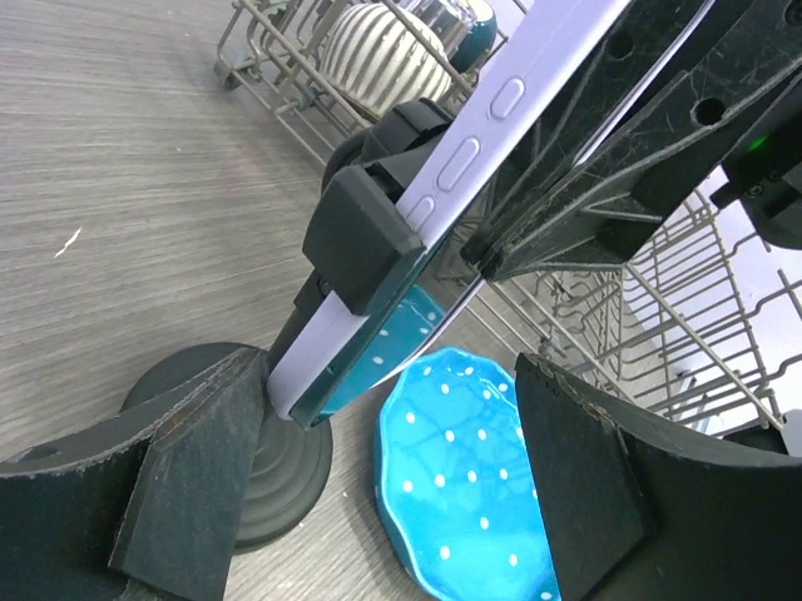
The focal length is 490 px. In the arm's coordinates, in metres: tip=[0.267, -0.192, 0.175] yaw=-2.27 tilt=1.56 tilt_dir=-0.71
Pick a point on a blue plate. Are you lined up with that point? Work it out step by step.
Blue plate: at (455, 485)
Spot straight below the gripper: (211, 498)
Offset right in the picture ~ 0.163 m
Offset up in the picture ~ 0.036 m
Picture right, in the arm's axes = (cos(yaw), sin(yaw)) = (cos(-2.27), sin(-2.27)) = (-0.644, -0.765)
Picture up, in the arm's axes = (-sin(yaw), cos(yaw)) = (0.765, -0.644)
Move = offset right * picture right + offset up * picture up = 0.163 * (-0.644, -0.765) + 0.036 * (0.765, -0.644) = (-0.077, -0.148) m
New position = tip + move = (0.267, -0.192) + (-0.077, -0.148) = (0.190, -0.340) m
Length of the move = sqrt((-0.077)**2 + (-0.148)**2) = 0.167 m
Lined up (within 0.02 m)? 0.167 >= 0.02, so no
